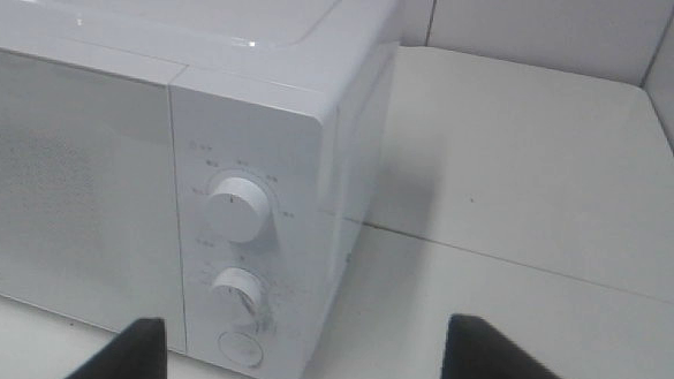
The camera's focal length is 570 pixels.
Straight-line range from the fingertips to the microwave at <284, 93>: 0.231m.
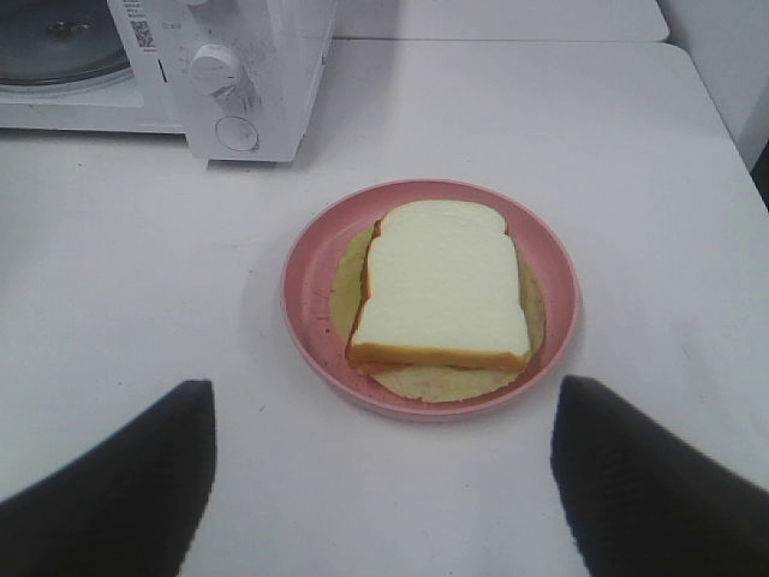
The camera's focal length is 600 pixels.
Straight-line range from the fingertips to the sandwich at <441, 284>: 0.280m.
